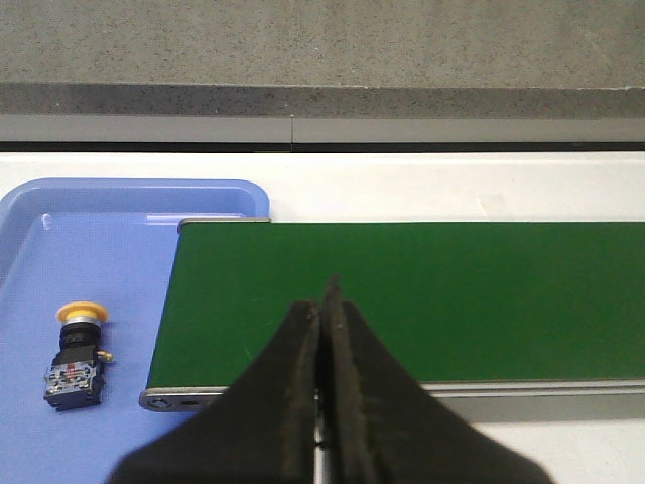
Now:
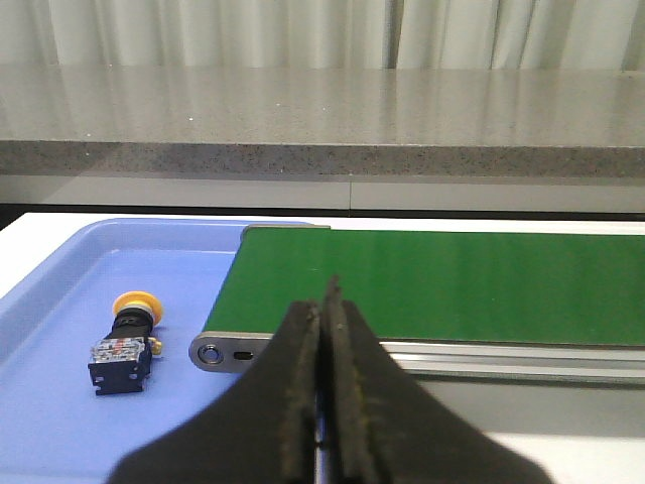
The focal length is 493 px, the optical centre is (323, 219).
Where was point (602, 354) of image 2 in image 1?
[502, 385]
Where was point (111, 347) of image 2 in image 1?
[62, 374]
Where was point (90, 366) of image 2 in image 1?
[46, 398]
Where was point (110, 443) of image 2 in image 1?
[79, 464]
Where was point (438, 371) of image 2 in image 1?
hidden
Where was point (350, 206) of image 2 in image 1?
[292, 139]
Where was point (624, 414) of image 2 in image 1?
[517, 400]
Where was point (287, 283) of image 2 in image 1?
[228, 308]
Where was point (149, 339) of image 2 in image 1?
[99, 354]
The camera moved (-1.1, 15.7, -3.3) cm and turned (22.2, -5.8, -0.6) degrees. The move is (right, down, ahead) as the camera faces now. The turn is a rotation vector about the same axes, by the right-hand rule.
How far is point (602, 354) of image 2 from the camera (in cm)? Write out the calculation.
In image 1: (502, 385)
Lens distortion: small
With the camera's turn undone = (502, 385) rotated by (-22.2, 5.8, 0.6) degrees = (614, 666)
Shift in y = 666 − 354 = 312 px
Pixels from centre = 666 − 219 = 447 px
Depth = (focal length × move down − pixels from centre × move ahead) ÷ shift = (493 × 15.7 − 447 × (-3.3)) ÷ 312 = (7740.1 − (-1475.1)) ÷ 312 = 9215.2 ÷ 312 = 29.5 cm
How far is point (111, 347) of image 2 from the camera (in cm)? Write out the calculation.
In image 1: (62, 374)
Lens distortion: small
With the camera's turn undone = (62, 374) rotated by (-22.2, 5.8, 0.6) degrees = (70, 607)
Shift in y = 607 − 347 = 260 px
Pixels from centre = 607 − 219 = 388 px
Depth = (focal length × move down − pixels from centre × move ahead) ÷ shift = (493 × 15.7 − 388 × (-3.3)) ÷ 260 = (7740.1 − (-1280.4)) ÷ 260 = 9020.5 ÷ 260 = 34.7 cm
